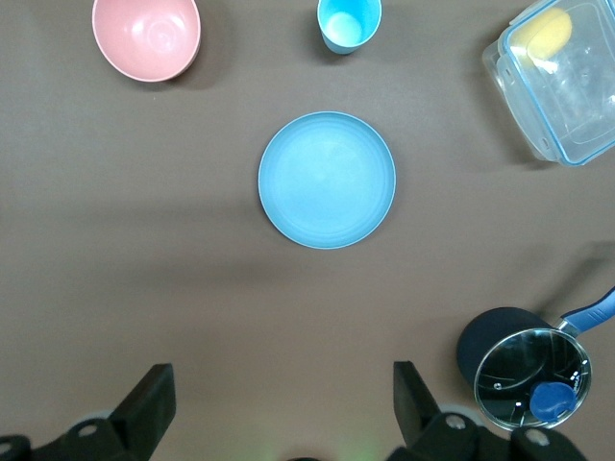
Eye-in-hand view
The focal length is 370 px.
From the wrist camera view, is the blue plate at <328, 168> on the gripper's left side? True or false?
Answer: False
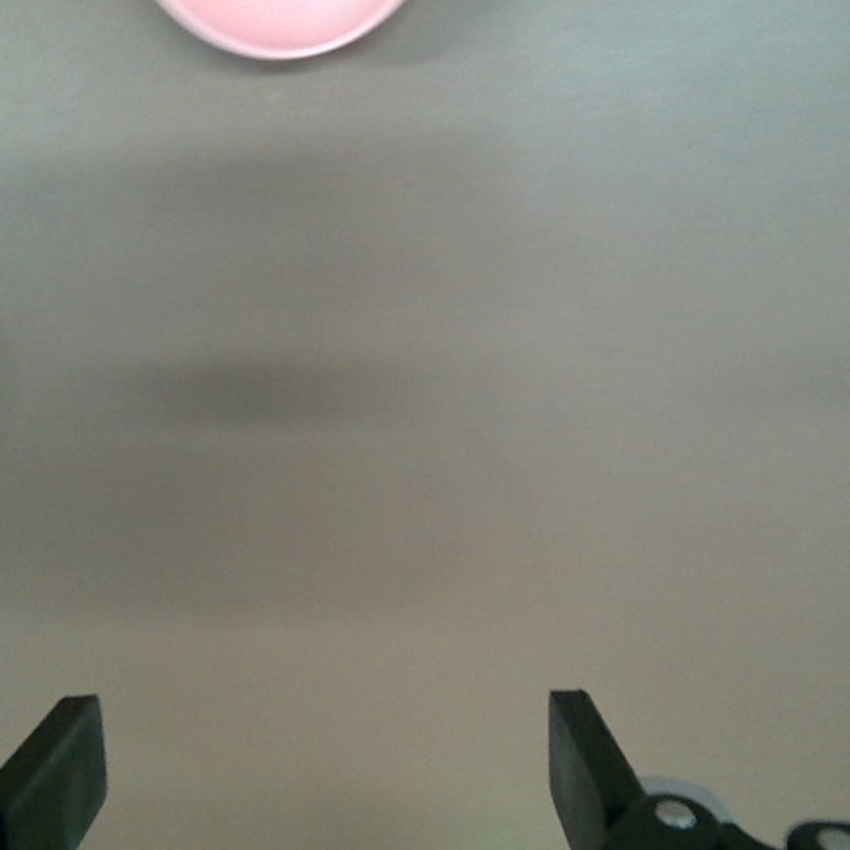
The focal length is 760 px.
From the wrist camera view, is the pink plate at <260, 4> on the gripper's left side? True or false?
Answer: True
